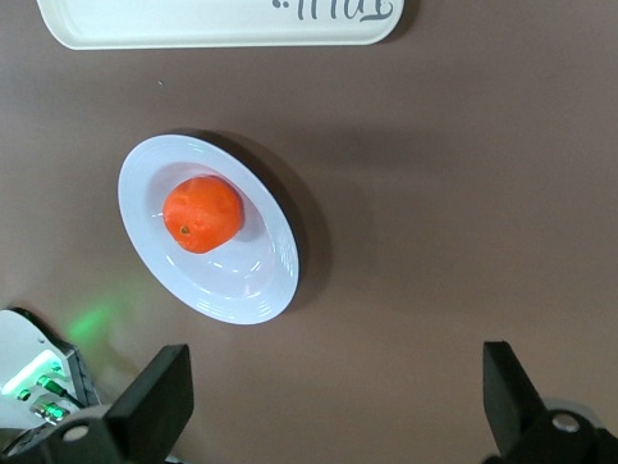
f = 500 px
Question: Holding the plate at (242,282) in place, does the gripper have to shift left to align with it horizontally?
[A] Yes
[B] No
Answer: A

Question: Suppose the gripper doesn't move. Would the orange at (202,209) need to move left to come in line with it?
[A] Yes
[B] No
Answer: B

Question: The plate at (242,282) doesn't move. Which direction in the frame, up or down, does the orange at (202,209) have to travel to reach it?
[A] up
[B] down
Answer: B

